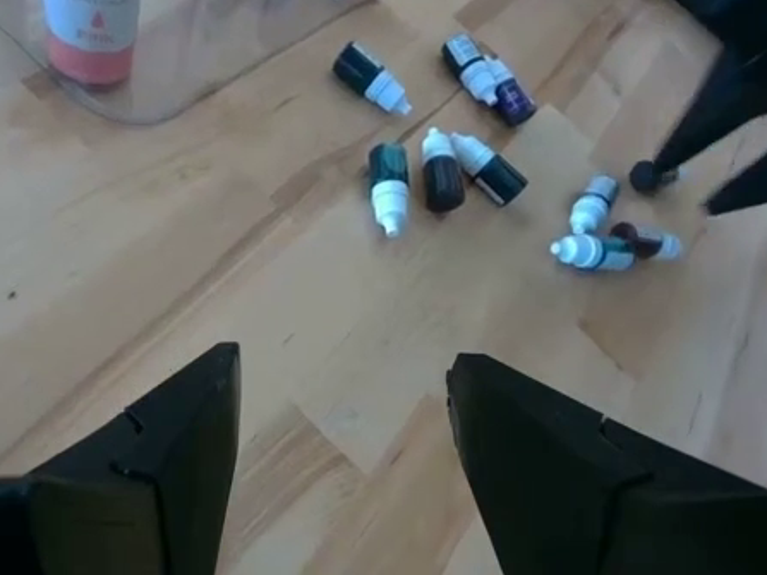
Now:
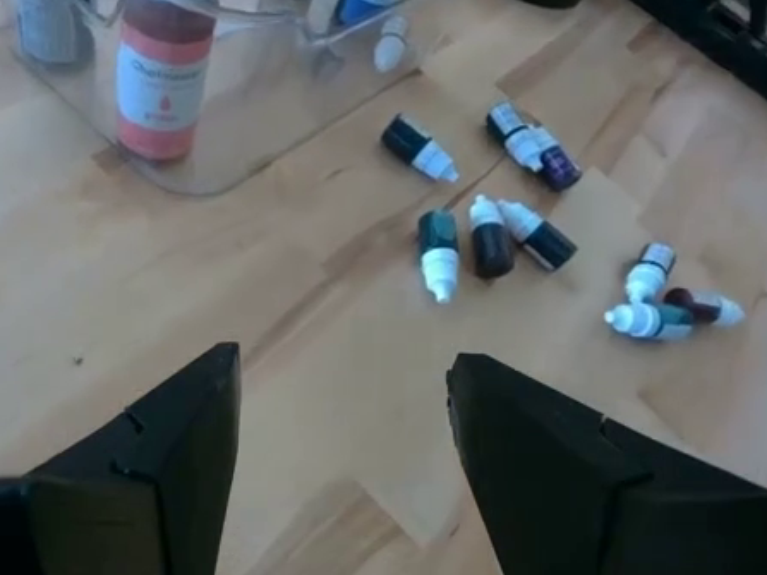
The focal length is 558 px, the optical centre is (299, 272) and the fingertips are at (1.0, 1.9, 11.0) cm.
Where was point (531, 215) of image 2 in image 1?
[483, 149]
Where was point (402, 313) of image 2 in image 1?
[350, 245]
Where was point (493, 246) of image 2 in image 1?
[444, 179]
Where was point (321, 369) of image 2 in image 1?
[268, 302]
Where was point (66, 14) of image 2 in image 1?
out of view
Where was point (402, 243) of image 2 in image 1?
[353, 175]
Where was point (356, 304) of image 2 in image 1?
[304, 236]
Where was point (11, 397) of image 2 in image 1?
out of view
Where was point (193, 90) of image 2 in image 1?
[127, 6]
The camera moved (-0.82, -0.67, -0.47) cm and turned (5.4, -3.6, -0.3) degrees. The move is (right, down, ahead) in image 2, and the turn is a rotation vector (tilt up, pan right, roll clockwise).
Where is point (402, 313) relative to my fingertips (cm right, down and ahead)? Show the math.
Same point in image 1: (350, 245)
Lens distortion: small
Corrected for the turn = (350, 245) rotated by (-5.4, 3.6, 0.3) degrees = (386, 298)
Disparity in x = 386 - 402 = -16 px
Pixels from centre = 386 - 299 = 87 px
Depth = (focal length · move right - pixels from centre · move ahead) / disparity = (558 · (-0.82) - 87 · (-0.47)) / (-16) = (-457.56 - (-40.89)) / (-16) = -416.67 / (-16) = 26.0 cm
Right of the camera = (x - centre x) · depth / focal length = (402 - 299) · 26.0 / 558 = 4.8 cm
Down from the camera = (y - centre y) · depth / focal length = (313 - 272) · 26.0 / 558 = 1.9 cm
From the fingertips = (right, down, depth) - fingertips = (4.8, 1.9, 26.0) - (1.0, 1.9, 11.0) = (3.8, 0.0, 15.0) cm
Would the fingertips close on that exact spot? no
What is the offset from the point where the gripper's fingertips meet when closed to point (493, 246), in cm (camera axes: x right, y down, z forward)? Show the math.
Same point in image 1: (444, 179)
Lens distortion: small
Corrected for the turn = (444, 179) rotated by (-5.4, 3.6, 0.3) degrees = (481, 232)
Disparity in y = 232 - 246 = -14 px
Pixels from centre = 232 - 272 = -40 px
Depth = (focal length · move down - pixels from centre · move ahead) / disparity = (558 · (-0.67) - (-40) · (-0.47)) / (-14) = (-373.86 - 18.8) / (-14) = -392.66 / (-14) = 28.0 cm
Right of the camera = (x - centre x) · depth / focal length = (493 - 299) · 28.0 / 558 = 9.7 cm
Down from the camera = (y - centre y) · depth / focal length = (246 - 272) · 28.0 / 558 = -1.3 cm
From the fingertips = (right, down, depth) - fingertips = (9.7, -1.3, 28.0) - (1.0, 1.9, 11.0) = (8.7, -3.2, 17.0) cm
Would the fingertips close on that exact spot? no
